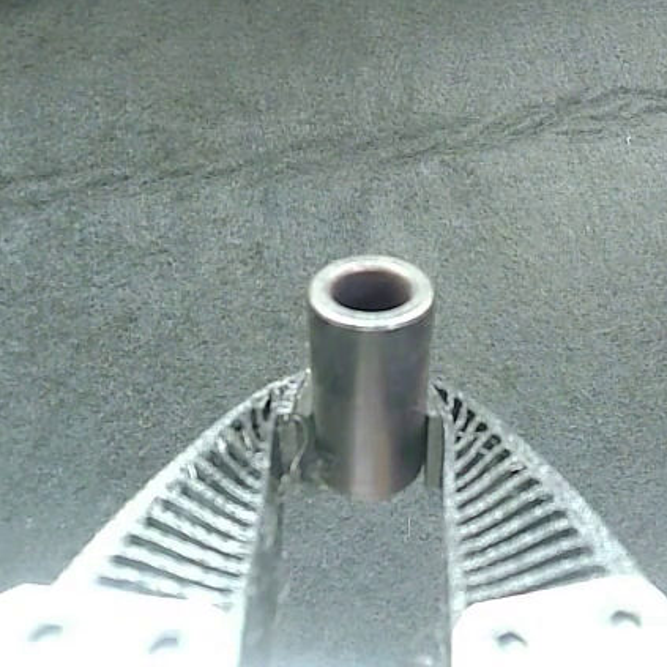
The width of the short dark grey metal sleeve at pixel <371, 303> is 18 mm.
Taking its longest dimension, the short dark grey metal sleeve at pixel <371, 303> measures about 40 mm.
